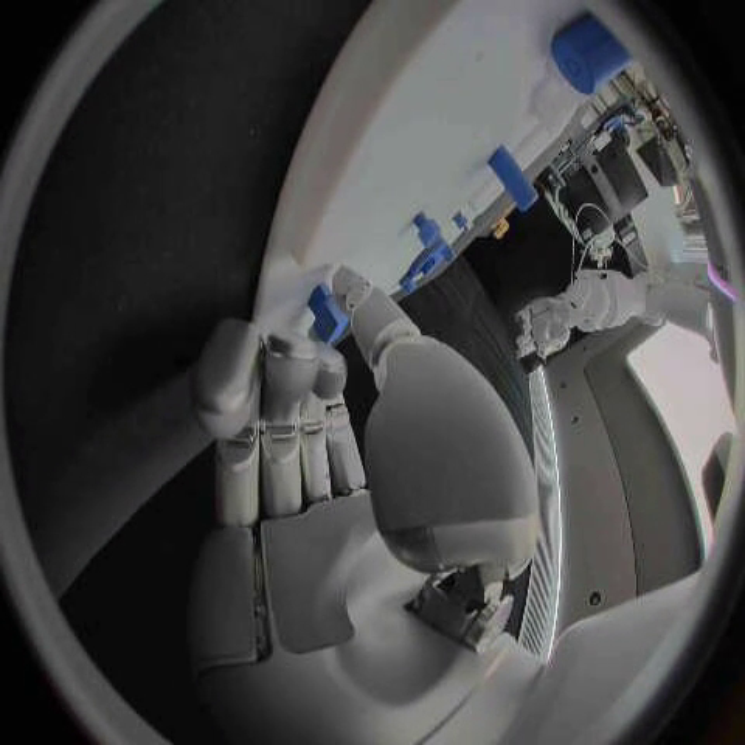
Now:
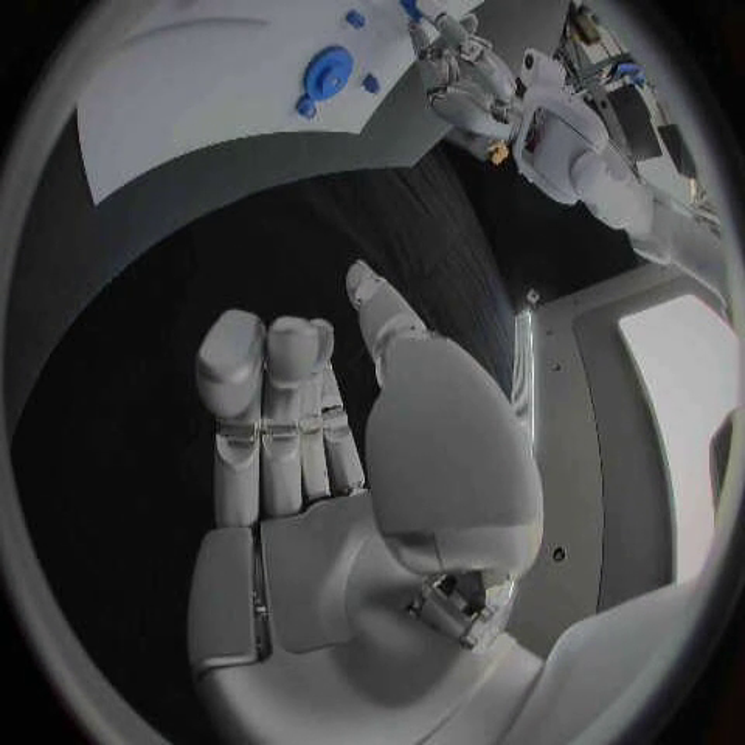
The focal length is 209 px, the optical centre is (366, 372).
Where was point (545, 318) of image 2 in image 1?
[557, 372]
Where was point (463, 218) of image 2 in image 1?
[472, 292]
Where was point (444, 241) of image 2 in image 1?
[459, 320]
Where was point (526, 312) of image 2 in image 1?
[538, 369]
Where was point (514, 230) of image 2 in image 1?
[519, 292]
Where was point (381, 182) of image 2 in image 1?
hidden
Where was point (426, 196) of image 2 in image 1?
[440, 280]
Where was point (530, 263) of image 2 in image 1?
hidden
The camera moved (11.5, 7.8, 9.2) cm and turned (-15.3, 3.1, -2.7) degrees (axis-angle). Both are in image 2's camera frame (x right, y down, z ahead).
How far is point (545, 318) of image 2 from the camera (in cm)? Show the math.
Same point in image 1: (557, 372)
Lens distortion: too large to triangulate
Estimated depth ~ 213.5 cm
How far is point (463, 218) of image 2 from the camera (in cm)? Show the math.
Same point in image 1: (472, 292)
Lens distortion: too large to triangulate
Estimated depth ~ 176.3 cm
